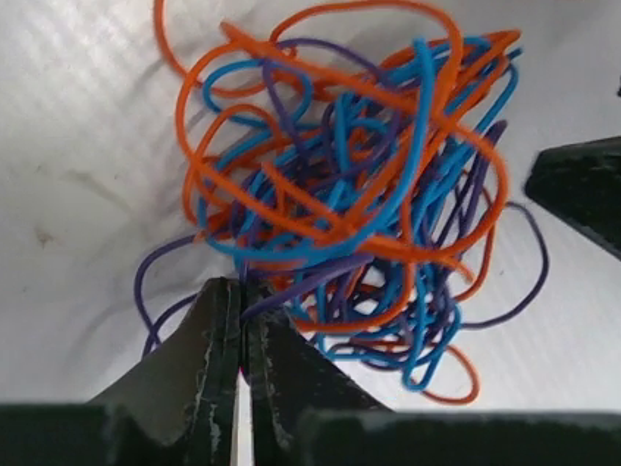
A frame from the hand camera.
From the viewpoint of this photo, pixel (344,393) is 0.084 meters away.
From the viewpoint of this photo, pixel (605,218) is 0.139 meters away.
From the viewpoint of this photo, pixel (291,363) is 0.093 meters away.
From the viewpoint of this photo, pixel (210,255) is 0.162 meters away.
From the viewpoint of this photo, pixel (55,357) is 0.148 meters away.
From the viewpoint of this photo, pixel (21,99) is 0.129 meters away.
